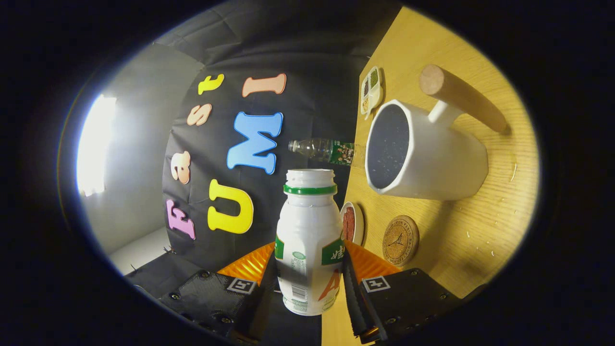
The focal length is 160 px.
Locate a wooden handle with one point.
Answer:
(461, 96)

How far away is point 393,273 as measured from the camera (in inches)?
2.61

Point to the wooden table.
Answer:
(481, 231)

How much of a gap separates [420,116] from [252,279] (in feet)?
0.47

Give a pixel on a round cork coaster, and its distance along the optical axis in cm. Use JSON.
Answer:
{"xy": [400, 240], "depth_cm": 15.3}

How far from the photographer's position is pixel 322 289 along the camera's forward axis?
9.6 cm

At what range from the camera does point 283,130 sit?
2.525ft

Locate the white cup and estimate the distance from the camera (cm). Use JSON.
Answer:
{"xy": [423, 154], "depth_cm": 6.3}

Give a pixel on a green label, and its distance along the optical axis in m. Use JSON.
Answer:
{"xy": [342, 153], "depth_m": 0.330}

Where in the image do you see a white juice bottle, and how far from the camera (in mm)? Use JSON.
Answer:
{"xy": [308, 231], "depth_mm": 96}

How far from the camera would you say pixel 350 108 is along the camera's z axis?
74.2cm

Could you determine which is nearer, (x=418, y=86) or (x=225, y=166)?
(x=418, y=86)

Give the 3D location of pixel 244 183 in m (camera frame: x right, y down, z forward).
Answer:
(-0.356, 0.025, 0.779)

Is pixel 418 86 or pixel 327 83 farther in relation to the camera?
pixel 327 83

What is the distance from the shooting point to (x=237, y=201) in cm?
77.9

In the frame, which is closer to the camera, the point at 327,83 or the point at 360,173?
the point at 360,173

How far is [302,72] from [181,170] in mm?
1095

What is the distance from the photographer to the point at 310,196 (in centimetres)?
9.9

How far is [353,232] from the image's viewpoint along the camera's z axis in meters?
0.28

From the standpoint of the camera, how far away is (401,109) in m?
0.07

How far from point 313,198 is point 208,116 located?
1095 millimetres

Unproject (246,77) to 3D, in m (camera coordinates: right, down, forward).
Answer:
(-0.436, -0.777, 0.767)

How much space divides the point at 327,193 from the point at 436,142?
0.07m
